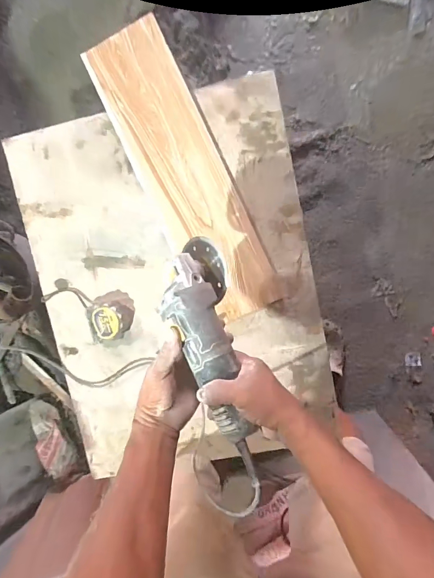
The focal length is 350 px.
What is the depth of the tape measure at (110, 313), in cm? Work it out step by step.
Endpoints: (110, 291), (110, 341)
Actual size ≈ 10.6 cm
Apparent size = 341 - 291 = 50 px
Distance = focal length · actual size / apparent size = 350 · 10.6 / 50 = 74.2 cm
